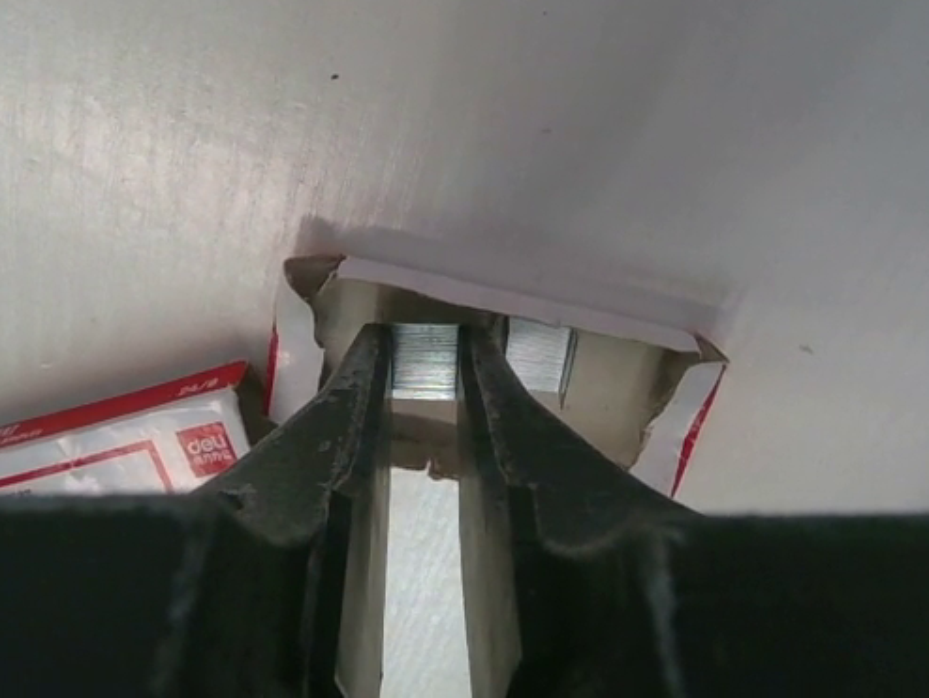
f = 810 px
Sideways adjustment for the pale cardboard tray at pixel (614,399)? (Unit: mm) Return JSON. Count left as positive. Answer: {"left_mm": -35}
Compute the distance from the fingertips to the staples at pixel (424,364). (Unit: mm) Return JSON. Answer: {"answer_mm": 5}
Find the depth of the pale cardboard tray at pixel (614,399). (Unit: mm) Return JSON. Answer: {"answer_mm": 150}
